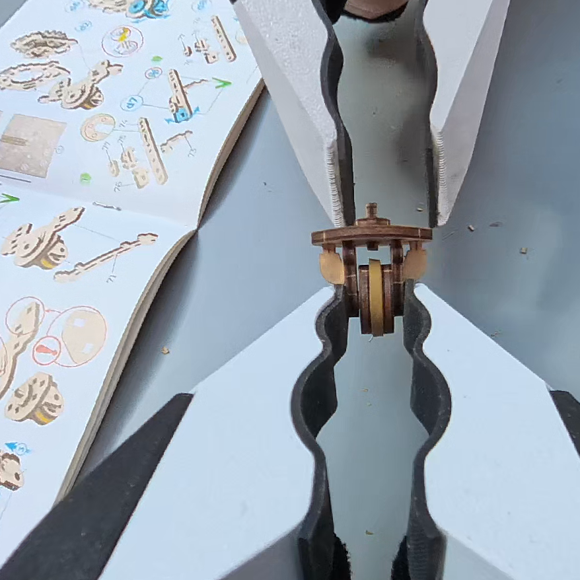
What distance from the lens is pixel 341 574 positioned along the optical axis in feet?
0.496

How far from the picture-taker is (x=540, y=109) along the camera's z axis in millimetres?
211

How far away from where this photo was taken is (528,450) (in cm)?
7.5

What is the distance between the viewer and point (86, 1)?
30.2 cm

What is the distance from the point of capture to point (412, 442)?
164mm

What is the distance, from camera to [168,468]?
0.083m

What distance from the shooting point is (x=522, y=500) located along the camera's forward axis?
68 mm

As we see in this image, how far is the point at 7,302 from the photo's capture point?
0.213 meters

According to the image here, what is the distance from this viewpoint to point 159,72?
262 mm
